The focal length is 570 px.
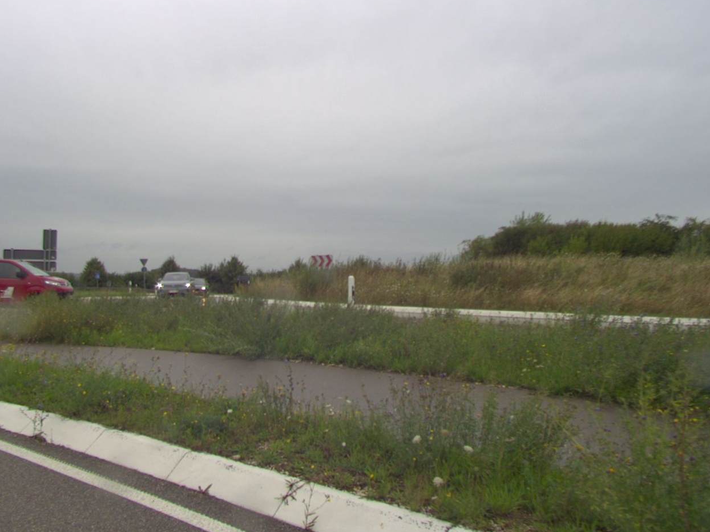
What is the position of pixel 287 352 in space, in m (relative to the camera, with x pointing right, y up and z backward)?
(-1.05, -1.30, -8.77)

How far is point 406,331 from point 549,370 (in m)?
2.44

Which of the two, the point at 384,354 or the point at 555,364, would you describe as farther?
the point at 384,354

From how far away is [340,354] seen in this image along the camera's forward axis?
27.2ft

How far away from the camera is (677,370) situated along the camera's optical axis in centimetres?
633

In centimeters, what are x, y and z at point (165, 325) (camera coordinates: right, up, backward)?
(-377, -116, -1093)

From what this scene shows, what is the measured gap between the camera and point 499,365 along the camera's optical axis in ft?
23.6

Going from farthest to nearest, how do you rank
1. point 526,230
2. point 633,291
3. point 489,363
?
point 526,230 → point 633,291 → point 489,363

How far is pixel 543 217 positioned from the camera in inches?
1783

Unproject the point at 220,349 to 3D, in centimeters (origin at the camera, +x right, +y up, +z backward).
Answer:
(-221, -133, -909)

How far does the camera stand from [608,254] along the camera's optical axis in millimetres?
33040

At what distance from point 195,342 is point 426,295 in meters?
12.3

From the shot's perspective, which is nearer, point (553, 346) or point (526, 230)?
point (553, 346)

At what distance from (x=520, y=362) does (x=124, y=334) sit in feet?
23.8

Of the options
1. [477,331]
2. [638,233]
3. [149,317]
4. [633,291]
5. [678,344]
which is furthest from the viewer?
[638,233]

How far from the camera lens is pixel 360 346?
8.34m

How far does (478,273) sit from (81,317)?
15.2 metres

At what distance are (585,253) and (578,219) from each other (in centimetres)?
404

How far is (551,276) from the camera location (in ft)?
77.0

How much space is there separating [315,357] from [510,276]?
14.7 metres

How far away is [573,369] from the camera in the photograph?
256 inches

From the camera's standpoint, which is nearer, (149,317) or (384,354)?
(384,354)

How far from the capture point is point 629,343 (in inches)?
275
